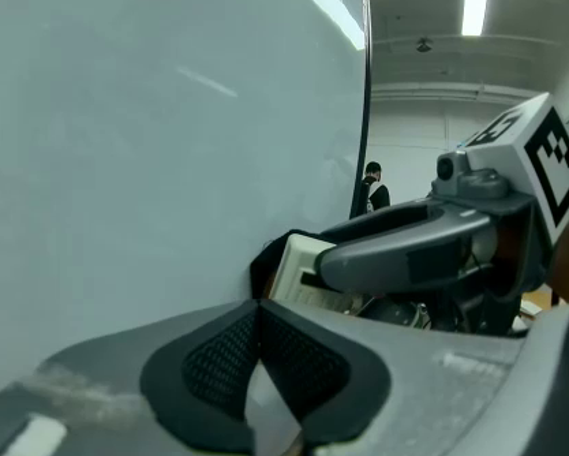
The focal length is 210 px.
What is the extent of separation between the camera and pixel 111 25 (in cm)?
4.7

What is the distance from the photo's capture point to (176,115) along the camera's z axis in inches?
3.51

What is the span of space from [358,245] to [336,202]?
15.7cm

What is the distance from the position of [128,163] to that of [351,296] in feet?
0.49

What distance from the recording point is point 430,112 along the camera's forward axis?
2.55 metres

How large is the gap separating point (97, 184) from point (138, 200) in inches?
0.85

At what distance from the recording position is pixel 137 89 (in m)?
0.07

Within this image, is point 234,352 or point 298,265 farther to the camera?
point 298,265

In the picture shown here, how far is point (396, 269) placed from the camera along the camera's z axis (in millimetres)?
104

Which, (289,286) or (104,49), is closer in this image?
(104,49)

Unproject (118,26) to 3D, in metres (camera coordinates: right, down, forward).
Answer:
(-0.077, -0.095, 0.049)

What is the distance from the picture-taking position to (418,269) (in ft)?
0.33

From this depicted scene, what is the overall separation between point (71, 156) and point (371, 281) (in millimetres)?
158

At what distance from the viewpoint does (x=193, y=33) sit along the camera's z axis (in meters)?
0.08

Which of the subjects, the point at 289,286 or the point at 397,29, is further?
the point at 397,29

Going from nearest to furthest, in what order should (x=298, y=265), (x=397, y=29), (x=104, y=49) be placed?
1. (x=104, y=49)
2. (x=298, y=265)
3. (x=397, y=29)

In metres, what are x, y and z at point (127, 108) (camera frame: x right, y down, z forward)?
(-0.073, -0.055, 0.069)

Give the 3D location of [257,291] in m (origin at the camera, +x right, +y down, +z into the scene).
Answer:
(-0.021, 0.052, 0.167)

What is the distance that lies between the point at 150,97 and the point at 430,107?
3.78 meters

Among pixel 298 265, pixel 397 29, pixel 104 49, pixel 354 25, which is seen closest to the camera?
pixel 104 49

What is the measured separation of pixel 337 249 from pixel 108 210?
122 mm

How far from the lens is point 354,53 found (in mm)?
236

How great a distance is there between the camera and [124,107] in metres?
0.07
